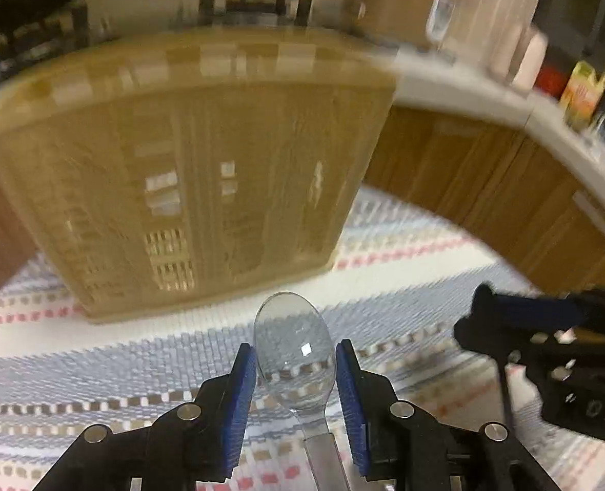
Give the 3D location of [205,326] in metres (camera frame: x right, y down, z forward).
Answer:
(-0.061, 0.051, 0.188)

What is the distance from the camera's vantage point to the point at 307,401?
0.393 feet

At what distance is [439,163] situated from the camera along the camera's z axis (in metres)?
0.539

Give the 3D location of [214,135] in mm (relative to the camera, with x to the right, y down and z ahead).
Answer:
(-29, -36, 96)

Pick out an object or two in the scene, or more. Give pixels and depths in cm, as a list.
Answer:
- striped cloth (92, 396): 14.1 cm
- metal spoon (294, 345): 13.0 cm

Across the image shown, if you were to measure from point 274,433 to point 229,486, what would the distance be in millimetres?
40

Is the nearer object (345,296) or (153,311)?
(153,311)

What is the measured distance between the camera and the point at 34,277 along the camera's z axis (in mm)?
182

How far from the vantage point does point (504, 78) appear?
2.420 feet

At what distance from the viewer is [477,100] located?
0.422 meters

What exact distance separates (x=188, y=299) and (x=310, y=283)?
0.089m

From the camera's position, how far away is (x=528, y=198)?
602mm

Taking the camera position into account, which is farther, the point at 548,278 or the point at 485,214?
the point at 485,214

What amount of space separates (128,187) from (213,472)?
3.66 inches

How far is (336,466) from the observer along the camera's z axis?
4.29 inches

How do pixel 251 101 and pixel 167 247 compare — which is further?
pixel 167 247

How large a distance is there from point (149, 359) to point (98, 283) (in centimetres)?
6.4

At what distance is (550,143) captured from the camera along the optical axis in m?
0.506
